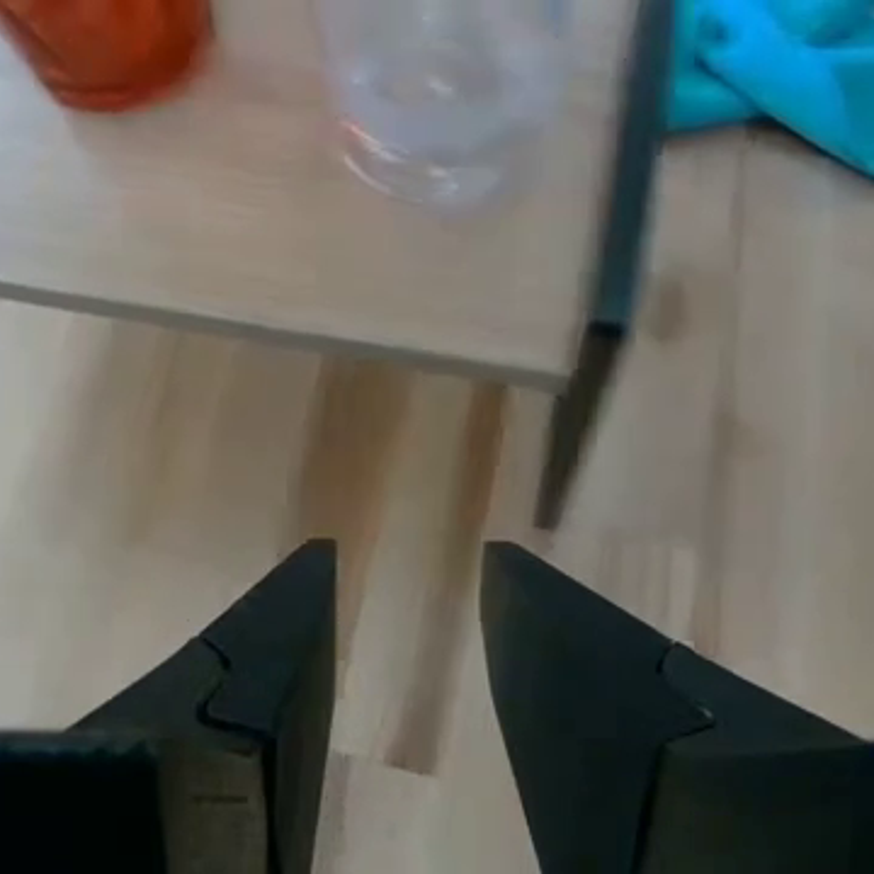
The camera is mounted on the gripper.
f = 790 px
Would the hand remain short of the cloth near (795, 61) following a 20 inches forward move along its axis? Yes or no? no
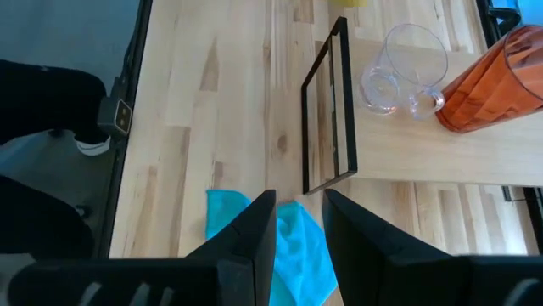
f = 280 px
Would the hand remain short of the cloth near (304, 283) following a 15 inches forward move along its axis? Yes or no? no
